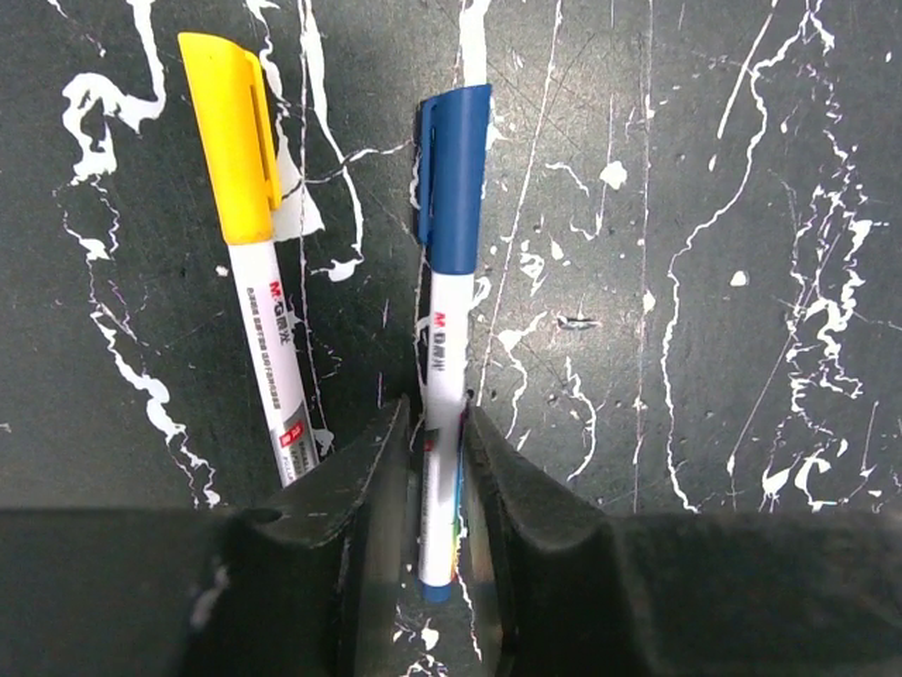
Which image direction, left or right, takes a centred tool away from the yellow cap located at (223, 71)? -> right
Is the yellow cap located at (223, 71) the wrong answer to 'which is more to the right in this image, the yellow cap located at (223, 71) or the blue cap located at (455, 116)?' -> yes
